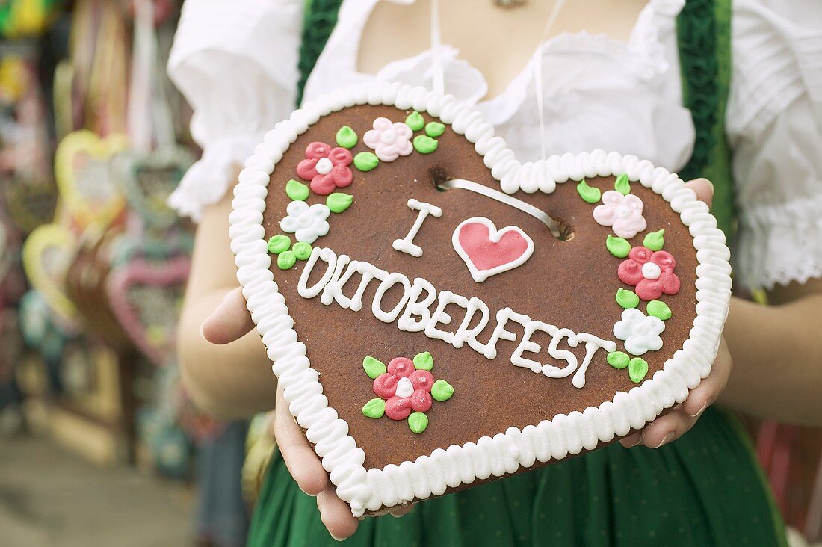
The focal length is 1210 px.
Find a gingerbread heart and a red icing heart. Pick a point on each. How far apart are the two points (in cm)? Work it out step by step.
Gingerbread heart: pixel (468, 293), depth ≈ 61.1 cm
Red icing heart: pixel (491, 246), depth ≈ 61.6 cm
Offset across the image ≈ 2.6 cm
Depth offset = 61.6 − 61.1 = 0.5 cm
Distance = √(offset across the image² + depth offset²) = √(2.6² + 0.5²) = 2.6 cm
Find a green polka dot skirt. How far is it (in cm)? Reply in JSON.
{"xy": [569, 504], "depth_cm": 69.4}
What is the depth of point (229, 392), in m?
0.737
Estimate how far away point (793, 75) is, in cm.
71.8
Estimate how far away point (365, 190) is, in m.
0.629
